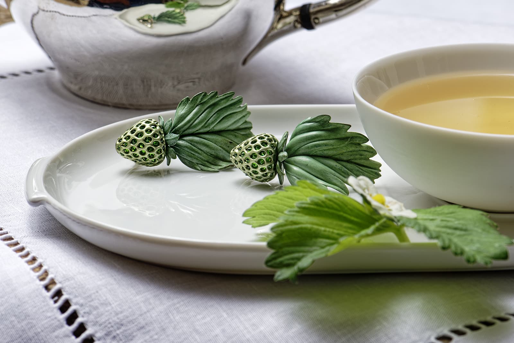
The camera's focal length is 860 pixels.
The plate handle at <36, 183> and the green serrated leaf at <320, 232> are 0.10 metres apart.
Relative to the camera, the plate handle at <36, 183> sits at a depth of 0.29 metres.
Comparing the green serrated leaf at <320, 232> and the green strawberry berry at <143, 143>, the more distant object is the green strawberry berry.
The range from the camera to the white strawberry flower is 0.26 metres.
